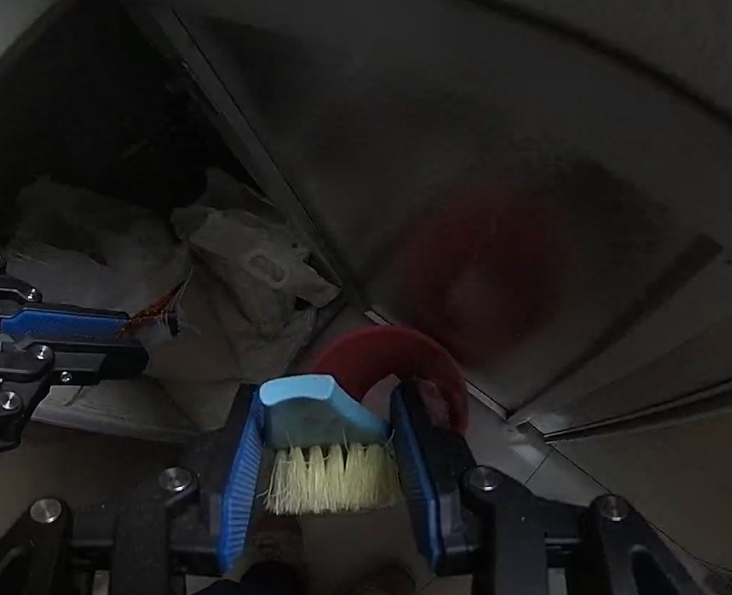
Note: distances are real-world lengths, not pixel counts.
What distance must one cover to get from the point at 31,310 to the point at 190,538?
0.13m

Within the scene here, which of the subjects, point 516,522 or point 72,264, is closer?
point 516,522

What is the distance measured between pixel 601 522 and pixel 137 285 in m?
0.55

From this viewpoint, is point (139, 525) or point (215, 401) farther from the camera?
point (215, 401)

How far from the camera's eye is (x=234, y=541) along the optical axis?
0.240 feet

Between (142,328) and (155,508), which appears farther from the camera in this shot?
(142,328)

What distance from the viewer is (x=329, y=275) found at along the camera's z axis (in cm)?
73.5

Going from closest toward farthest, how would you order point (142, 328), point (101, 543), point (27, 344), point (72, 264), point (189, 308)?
point (101, 543) < point (27, 344) < point (142, 328) < point (72, 264) < point (189, 308)

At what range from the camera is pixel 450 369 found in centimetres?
60.4

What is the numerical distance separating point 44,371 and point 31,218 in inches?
15.12

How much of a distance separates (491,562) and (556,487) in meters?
0.76

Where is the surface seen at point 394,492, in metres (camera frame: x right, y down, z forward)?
(0.009, 0.056, 0.118)

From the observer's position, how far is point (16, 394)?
10.8 cm

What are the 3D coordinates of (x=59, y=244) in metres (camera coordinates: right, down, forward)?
(-0.358, -0.061, 0.422)

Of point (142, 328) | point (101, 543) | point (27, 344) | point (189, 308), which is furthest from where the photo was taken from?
point (189, 308)

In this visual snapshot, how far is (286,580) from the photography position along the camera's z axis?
0.70 metres

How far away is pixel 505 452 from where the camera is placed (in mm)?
716

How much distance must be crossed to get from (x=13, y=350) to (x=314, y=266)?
59.6 centimetres

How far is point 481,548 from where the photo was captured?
0.07 metres

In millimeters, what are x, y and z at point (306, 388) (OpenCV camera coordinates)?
(-15, 23, 109)

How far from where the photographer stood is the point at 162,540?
0.195 ft

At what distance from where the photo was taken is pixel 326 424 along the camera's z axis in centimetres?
11.5

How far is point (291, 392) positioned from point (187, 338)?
1.993 ft
